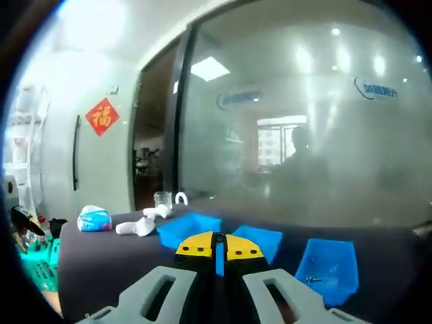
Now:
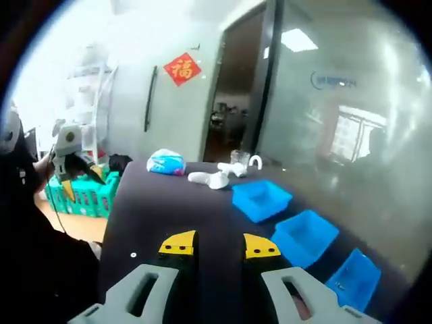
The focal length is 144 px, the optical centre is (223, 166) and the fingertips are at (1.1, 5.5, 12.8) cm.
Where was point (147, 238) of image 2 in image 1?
[95, 298]
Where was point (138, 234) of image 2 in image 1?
[86, 295]
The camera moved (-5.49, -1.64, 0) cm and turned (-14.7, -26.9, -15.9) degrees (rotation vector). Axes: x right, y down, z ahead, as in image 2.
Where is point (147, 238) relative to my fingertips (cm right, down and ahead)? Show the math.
In image 1: (95, 298)
Lens distortion: too large to triangulate
Depth by eye ~ 23.0 cm
Right of the camera ~ -15.1 cm
Down from the camera ~ 14.4 cm
From the fingertips = (right, down, depth) - fingertips = (-15.1, 14.4, 23.0) - (1.1, 5.5, 12.8) = (-16.2, 8.9, 10.2) cm
Is that point where the fingertips would close? no
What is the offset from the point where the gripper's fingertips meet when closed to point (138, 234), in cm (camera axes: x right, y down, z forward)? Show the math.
In image 1: (86, 295)
Lens distortion: too large to triangulate
Depth by eye ~ 23.0 cm
Right of the camera ~ -17.4 cm
Down from the camera ~ 13.9 cm
From the fingertips = (right, down, depth) - fingertips = (-17.4, 13.9, 23.0) - (1.1, 5.5, 12.8) = (-18.5, 8.4, 10.2) cm
Is that point where the fingertips would close? no
